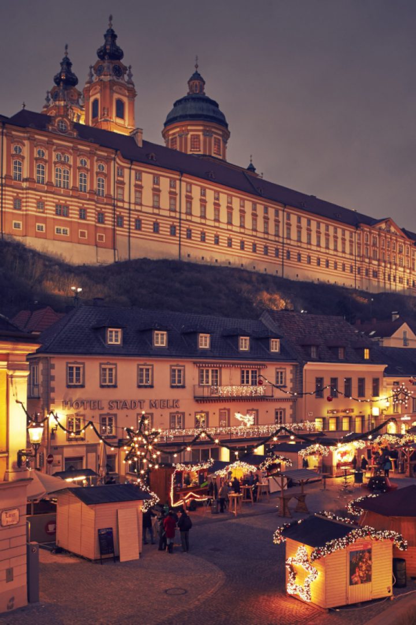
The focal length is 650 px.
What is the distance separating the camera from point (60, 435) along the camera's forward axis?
1422 inches

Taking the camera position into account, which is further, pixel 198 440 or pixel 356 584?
pixel 198 440

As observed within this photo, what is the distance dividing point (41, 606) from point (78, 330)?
906 inches

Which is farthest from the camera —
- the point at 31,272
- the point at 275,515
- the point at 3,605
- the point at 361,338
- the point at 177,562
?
the point at 31,272

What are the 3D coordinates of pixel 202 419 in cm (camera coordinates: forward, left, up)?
(4256, 36, -697)

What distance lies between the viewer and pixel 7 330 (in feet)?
60.2

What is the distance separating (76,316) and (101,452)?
28.2 ft

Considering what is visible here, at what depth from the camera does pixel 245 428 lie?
43500mm

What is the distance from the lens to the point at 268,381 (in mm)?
43719

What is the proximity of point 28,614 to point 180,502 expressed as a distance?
45.0ft

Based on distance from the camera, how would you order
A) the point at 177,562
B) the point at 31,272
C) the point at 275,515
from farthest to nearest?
the point at 31,272, the point at 275,515, the point at 177,562

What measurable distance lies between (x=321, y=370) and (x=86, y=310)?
60.1 feet

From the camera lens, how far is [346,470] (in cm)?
4178

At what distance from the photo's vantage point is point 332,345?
50.3m

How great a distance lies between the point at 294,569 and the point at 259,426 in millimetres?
26470

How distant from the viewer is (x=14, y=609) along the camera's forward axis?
1731cm

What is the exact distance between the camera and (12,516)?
17.6 metres

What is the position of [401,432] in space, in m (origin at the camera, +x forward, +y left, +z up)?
(54.91, -16.35, -10.07)

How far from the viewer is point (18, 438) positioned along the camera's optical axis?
60.4 feet

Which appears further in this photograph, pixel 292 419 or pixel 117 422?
pixel 292 419

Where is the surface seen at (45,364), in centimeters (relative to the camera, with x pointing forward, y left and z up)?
(3691, 922, -297)

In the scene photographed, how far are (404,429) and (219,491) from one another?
27.7m

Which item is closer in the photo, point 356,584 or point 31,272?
point 356,584
